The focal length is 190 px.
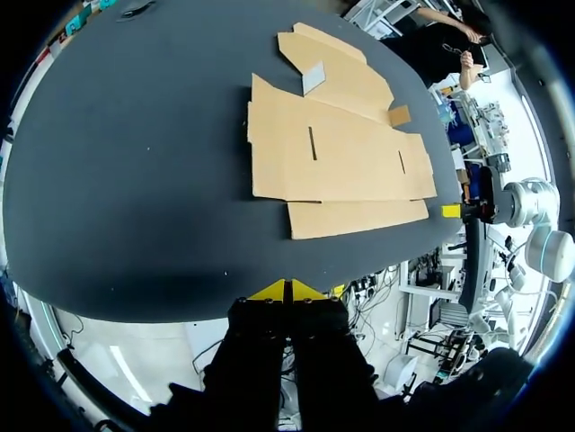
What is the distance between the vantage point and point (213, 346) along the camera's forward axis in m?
0.681

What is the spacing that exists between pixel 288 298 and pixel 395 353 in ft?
7.405

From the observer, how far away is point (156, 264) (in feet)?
0.425

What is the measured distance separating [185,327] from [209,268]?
80.7 cm

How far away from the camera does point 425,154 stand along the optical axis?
11.80 inches

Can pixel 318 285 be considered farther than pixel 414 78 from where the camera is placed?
No

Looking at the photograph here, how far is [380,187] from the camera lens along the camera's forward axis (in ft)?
0.818

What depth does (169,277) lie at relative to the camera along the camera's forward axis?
0.436 feet

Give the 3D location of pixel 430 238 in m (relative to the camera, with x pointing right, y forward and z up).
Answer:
(0.303, 0.321, -0.057)

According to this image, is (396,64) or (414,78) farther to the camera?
(414,78)

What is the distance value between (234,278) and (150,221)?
3.55 inches

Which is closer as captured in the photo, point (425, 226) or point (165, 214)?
point (165, 214)

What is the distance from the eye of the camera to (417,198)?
0.968 ft

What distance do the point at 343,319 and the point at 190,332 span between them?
911mm

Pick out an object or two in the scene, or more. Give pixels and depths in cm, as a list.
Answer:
- small grey square (312, 79): 19.9 cm
- box (332, 157): 21.7 cm

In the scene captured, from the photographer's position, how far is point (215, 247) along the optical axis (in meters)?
0.154

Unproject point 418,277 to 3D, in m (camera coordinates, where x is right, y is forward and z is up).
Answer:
(1.190, 1.378, -0.611)

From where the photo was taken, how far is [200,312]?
0.460 ft
